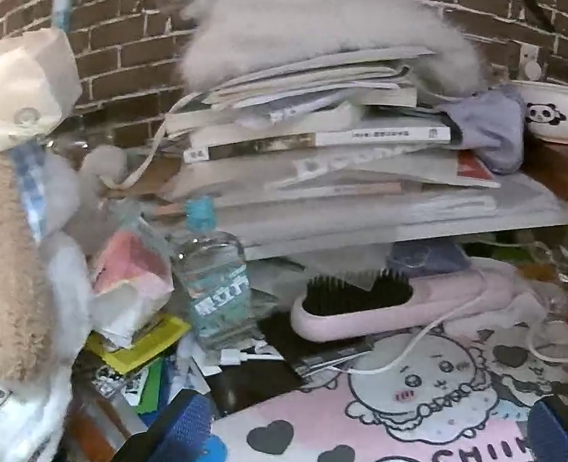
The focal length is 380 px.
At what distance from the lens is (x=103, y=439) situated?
7.57 inches

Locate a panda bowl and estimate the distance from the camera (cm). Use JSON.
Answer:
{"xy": [558, 113], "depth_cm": 30.5}

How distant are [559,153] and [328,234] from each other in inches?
9.79

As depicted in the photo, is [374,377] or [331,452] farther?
[374,377]

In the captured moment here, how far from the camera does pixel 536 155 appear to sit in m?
0.35

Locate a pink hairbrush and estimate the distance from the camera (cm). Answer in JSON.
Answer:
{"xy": [397, 305], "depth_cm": 27.7}

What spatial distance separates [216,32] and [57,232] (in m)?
0.28

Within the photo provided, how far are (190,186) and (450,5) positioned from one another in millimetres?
518

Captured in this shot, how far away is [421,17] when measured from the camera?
40.0cm

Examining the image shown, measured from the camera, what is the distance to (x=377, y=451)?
19.2cm

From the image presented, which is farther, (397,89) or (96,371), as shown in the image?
(397,89)

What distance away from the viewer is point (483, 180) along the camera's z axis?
305 millimetres

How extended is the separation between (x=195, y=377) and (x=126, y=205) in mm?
211

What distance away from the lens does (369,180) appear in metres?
0.33

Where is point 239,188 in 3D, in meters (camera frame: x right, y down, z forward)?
(-0.041, -0.038, 0.342)

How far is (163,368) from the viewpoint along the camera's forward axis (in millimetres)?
257

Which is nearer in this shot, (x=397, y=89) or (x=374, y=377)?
(x=374, y=377)

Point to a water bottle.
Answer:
[214, 280]

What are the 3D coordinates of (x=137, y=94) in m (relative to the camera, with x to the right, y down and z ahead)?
(-0.266, -0.244, 0.615)

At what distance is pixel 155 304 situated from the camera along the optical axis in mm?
262
